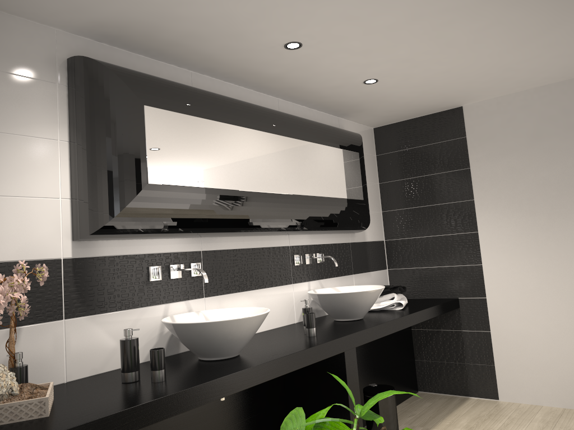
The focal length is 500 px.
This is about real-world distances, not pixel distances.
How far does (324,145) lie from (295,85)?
51 centimetres

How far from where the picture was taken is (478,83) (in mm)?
3825

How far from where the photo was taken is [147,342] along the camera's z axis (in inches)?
102

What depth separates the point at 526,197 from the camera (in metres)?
4.05

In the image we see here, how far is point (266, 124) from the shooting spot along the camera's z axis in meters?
3.22

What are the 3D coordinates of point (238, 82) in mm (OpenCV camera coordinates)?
(-329, -792, 3370)

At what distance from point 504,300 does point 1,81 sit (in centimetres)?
387

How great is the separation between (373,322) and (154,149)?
183cm

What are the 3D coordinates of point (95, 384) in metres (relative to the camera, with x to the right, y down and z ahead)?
(-0.83, 0.81, 2.15)

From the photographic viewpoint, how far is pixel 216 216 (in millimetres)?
2802

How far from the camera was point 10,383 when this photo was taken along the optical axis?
176cm

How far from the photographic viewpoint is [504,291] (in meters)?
4.13

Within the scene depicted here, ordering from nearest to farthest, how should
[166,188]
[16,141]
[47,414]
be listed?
[47,414]
[16,141]
[166,188]

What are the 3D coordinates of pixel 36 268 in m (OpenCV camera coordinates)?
(-1.07, 0.30, 2.11)

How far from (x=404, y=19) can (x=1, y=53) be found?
1.97 m

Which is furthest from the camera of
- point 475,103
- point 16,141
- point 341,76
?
point 475,103

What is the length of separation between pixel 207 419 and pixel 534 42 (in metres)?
2.94

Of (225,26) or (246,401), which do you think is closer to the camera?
(225,26)

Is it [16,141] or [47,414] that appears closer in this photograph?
[47,414]

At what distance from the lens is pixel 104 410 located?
1.75m

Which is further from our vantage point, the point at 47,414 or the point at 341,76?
the point at 341,76

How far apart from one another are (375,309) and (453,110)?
1.92 meters

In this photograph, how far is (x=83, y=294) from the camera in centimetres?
236
